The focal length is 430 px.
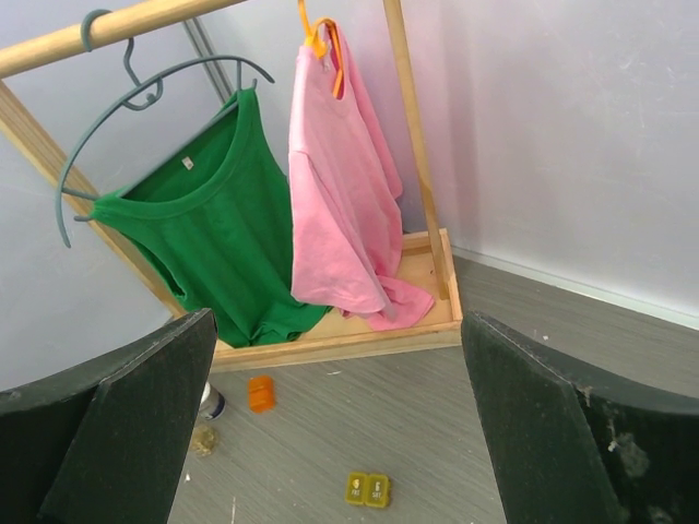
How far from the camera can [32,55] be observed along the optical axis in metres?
0.49

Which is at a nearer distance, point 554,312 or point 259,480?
point 259,480

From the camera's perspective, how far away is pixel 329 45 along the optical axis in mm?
560

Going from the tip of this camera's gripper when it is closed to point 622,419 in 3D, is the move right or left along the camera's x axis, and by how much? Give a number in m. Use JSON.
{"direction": "right", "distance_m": 0.044}

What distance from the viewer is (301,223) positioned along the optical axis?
423 millimetres

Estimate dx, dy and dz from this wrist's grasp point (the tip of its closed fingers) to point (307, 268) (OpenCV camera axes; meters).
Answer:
(-0.036, -0.017, 0.307)

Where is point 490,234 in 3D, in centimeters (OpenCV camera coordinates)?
(27.7, -6.2, 80.6)

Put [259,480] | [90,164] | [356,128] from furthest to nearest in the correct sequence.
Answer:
[90,164]
[259,480]
[356,128]

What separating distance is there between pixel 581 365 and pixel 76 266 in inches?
36.67

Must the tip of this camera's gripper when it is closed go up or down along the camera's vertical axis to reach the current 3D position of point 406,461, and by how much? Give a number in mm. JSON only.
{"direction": "down", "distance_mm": 267}

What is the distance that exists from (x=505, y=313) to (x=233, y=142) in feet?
1.74

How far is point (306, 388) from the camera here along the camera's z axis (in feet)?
2.47

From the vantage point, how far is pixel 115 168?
0.83m

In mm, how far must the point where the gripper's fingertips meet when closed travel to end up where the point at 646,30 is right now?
519

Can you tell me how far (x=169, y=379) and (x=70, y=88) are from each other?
82.4cm

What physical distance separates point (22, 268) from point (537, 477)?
90.5 cm

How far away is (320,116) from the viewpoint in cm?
45.8

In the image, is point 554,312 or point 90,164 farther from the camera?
point 90,164

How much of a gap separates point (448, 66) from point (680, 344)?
1.757ft

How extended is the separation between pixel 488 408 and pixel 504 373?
0.02m

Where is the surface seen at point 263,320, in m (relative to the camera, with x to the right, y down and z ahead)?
(-0.154, 0.103, 0.830)

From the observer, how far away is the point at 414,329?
28.14 inches

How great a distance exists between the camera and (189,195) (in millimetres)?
614

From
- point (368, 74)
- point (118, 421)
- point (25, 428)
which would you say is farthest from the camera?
point (368, 74)

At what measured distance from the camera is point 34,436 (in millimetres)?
65

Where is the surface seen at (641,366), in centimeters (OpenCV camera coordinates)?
(43.8, 14.6, 62.4)
